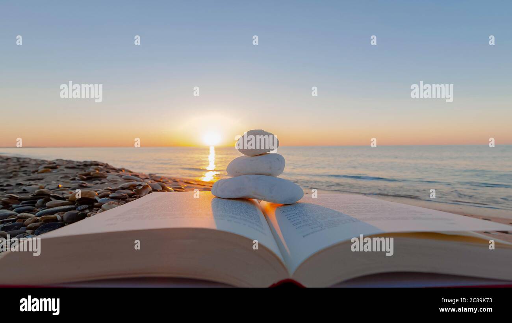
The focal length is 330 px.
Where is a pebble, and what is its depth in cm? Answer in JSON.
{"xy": [258, 189], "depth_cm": 20.1}
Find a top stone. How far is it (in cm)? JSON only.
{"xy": [257, 143], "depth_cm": 22.8}
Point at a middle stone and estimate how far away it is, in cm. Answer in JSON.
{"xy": [257, 165], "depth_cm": 22.2}
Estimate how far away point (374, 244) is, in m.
0.126
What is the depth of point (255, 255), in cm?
12.3
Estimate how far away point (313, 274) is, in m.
0.123
